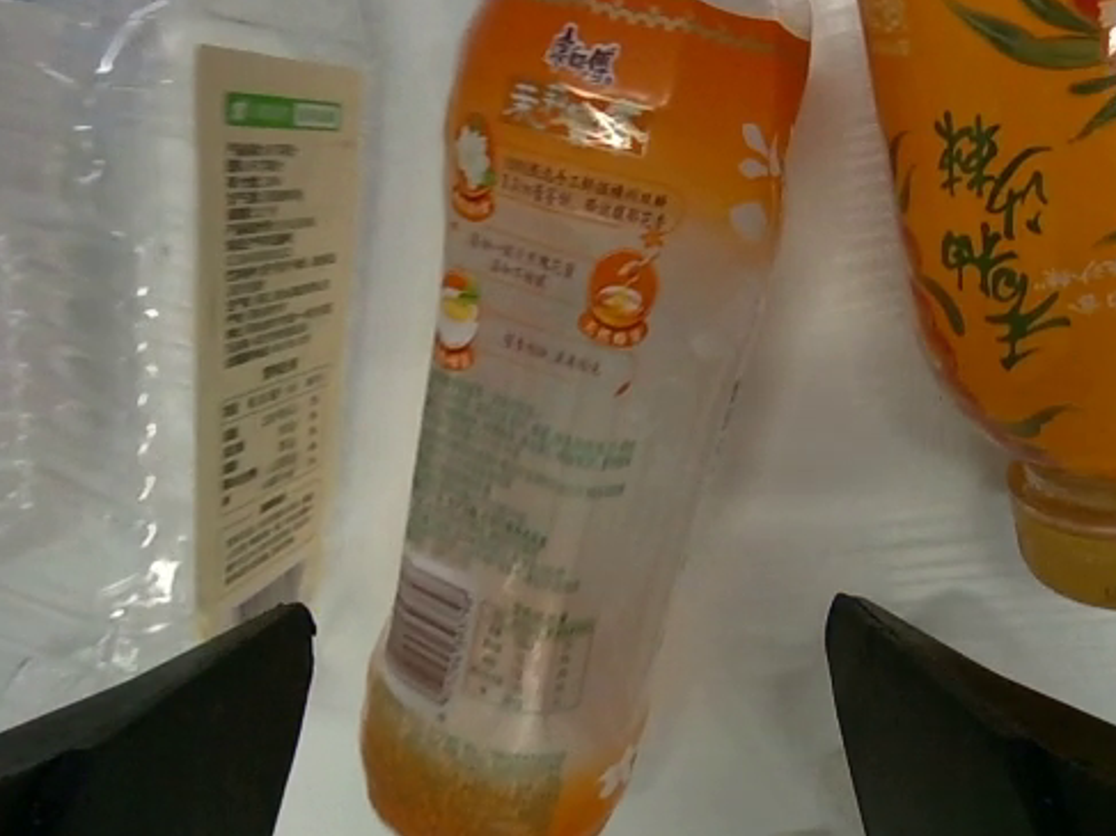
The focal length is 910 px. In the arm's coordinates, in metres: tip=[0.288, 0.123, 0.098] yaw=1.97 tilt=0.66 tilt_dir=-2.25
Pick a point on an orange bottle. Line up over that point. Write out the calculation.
Orange bottle: pixel (1101, 223)
Where the gripper would land: (608, 577)
Offset right in the picture ≈ 0.072 m
Offset up in the picture ≈ 0.062 m
Picture right, in the arm's axes = (cos(yaw), sin(yaw)) = (cos(1.97), sin(1.97)) = (-0.389, 0.921)
Picture up, in the arm's axes = (-sin(yaw), cos(yaw)) = (-0.921, -0.389)
Move = offset right · picture right + offset up · picture up = 0.072 · (-0.389, 0.921) + 0.062 · (-0.921, -0.389) = (-0.085, 0.042) m
Target = tip + move = (0.288, 0.123) + (-0.085, 0.042) = (0.203, 0.165) m
Length of the move = √((-0.085)² + 0.042²) = 0.095 m
Lined up to begin with (within 0.02 m)? 0.095 ≥ 0.02, so no
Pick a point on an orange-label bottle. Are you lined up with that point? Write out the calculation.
Orange-label bottle: pixel (574, 406)
Where the gripper would land: (608, 577)
Offset right in the picture ≈ -0.003 m
Offset up in the picture ≈ 0.033 m
Picture right, in the arm's axes = (cos(yaw), sin(yaw)) = (cos(1.97), sin(1.97)) = (-0.389, 0.921)
Picture up, in the arm's axes = (-sin(yaw), cos(yaw)) = (-0.921, -0.389)
Move = offset right · picture right + offset up · picture up = -0.003 · (-0.389, 0.921) + 0.033 · (-0.921, -0.389) = (-0.029, -0.016) m
Target = tip + move = (0.288, 0.123) + (-0.029, -0.016) = (0.259, 0.107) m
Length of the move = √((-0.029)² + (-0.016)²) = 0.033 m
Lined up (within 0.02 m)? 0.033 ≥ 0.02, so no
